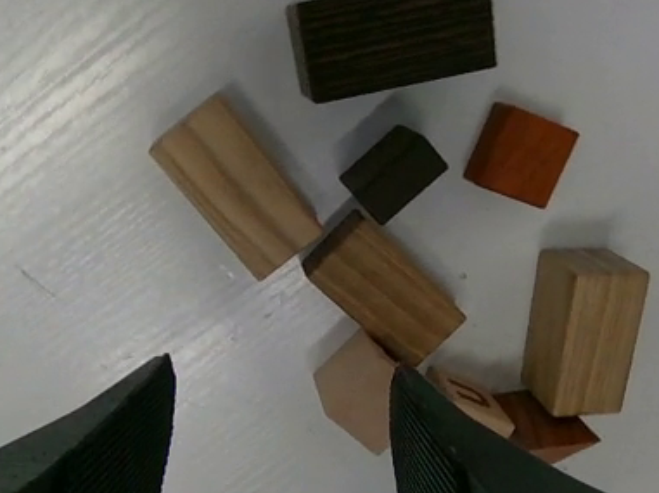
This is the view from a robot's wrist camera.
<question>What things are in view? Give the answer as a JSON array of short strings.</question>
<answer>["wooden blocks", "black gripper fingers", "pale tabletop"]</answer>
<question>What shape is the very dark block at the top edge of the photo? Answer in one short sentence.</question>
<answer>It is a long rectangular block.</answer>
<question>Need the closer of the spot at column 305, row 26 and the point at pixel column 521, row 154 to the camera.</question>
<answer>spot at column 305, row 26</answer>
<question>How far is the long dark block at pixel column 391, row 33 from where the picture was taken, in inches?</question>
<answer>8.2</answer>
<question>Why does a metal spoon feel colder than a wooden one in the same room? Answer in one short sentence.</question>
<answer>Metal conducts heat away from your hand faster than wood does.</answer>
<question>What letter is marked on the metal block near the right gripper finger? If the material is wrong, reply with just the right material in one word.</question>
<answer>Wood</answer>
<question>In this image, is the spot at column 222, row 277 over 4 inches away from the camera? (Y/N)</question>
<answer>Y</answer>
